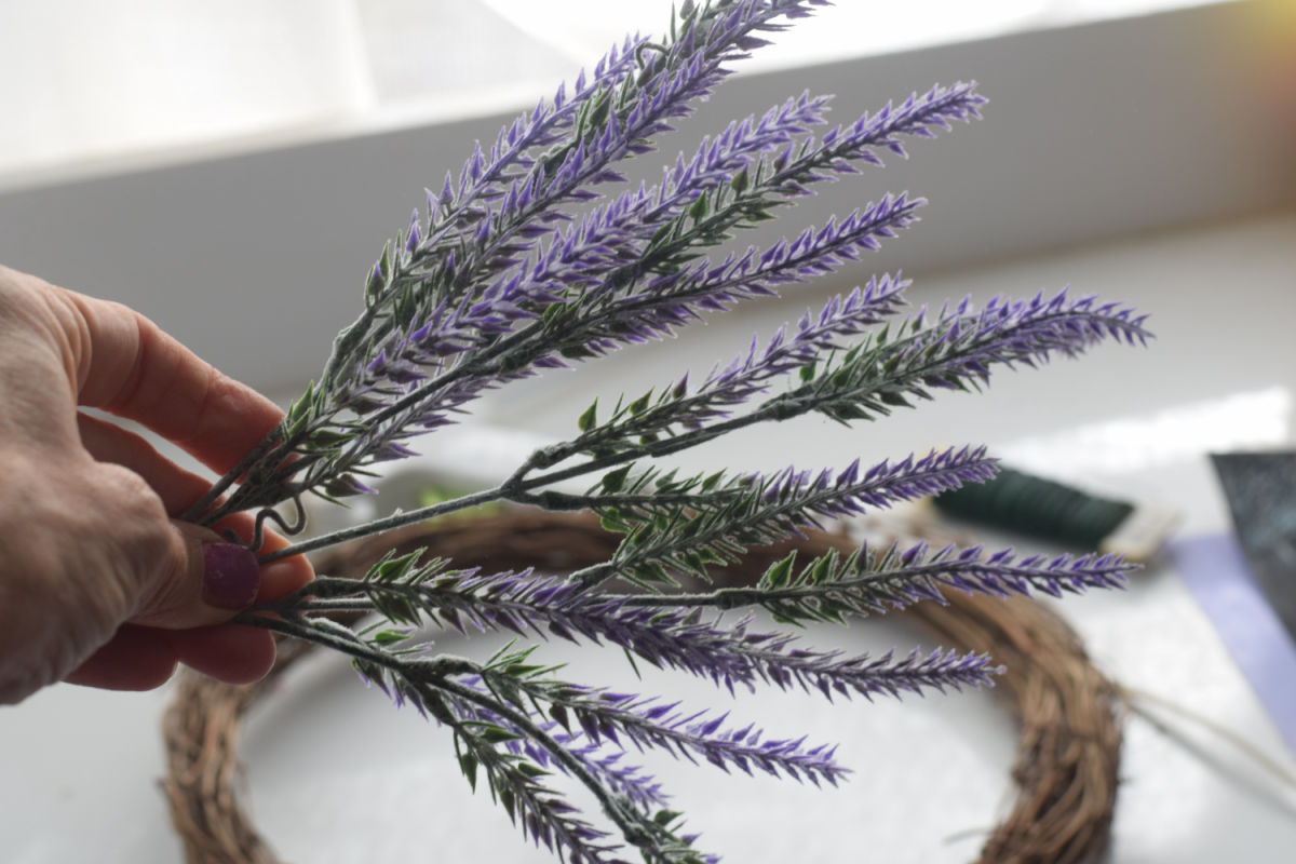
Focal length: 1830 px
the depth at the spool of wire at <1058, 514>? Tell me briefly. Estimated at 78.2 cm.
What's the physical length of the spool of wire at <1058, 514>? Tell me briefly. 10.0 cm.
